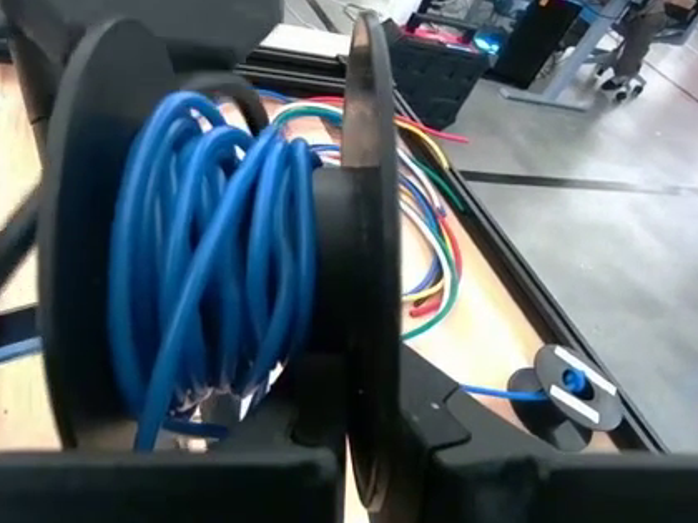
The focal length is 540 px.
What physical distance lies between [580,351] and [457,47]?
2018 millimetres

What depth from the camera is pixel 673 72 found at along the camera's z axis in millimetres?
4763

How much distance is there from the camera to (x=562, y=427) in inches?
15.30

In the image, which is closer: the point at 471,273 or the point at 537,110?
the point at 471,273

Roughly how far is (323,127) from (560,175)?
2351mm

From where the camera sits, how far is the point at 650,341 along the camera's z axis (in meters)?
1.997

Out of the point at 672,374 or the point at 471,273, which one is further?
the point at 672,374

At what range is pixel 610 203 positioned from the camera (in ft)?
8.654

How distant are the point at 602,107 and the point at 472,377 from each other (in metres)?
3.660

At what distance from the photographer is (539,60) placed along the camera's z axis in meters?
3.143

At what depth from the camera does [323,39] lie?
2.357ft

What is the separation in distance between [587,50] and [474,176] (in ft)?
4.379

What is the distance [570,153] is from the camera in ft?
9.413

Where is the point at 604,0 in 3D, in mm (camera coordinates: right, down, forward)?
(1330, -1372, 2900)

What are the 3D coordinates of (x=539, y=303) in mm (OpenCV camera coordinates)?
(158, 34, 467)

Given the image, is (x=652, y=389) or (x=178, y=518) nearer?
(x=178, y=518)

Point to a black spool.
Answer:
[353, 239]

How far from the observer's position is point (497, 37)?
3.116 meters
